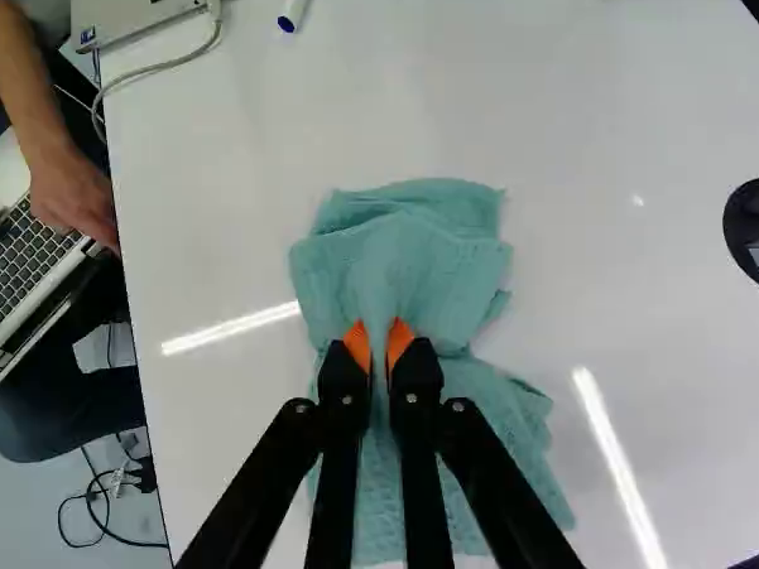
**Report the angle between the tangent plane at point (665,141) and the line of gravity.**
90°

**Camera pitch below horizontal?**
79°

